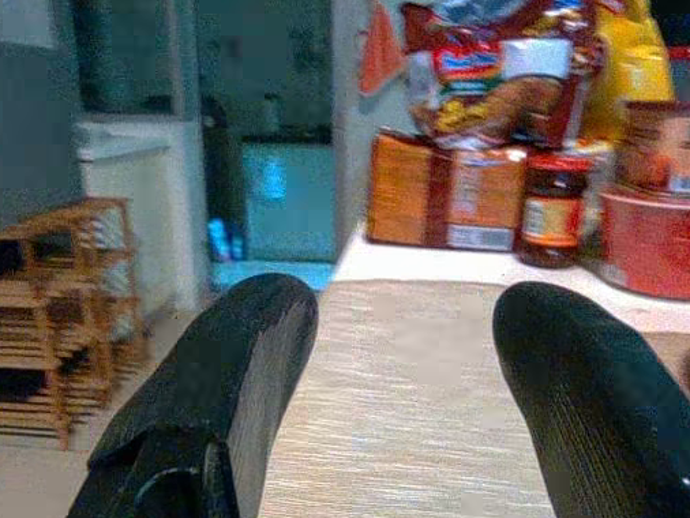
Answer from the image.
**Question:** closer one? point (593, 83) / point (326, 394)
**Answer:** The nearer one is point (326, 394).

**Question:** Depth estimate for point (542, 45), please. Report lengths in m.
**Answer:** The camera is 0.529 m from point (542, 45).

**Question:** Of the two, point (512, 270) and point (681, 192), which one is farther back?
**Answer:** point (512, 270)

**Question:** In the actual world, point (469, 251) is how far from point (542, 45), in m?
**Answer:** Close to 0.220 m.

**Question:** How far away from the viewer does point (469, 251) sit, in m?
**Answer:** Estimated at 0.606 m.

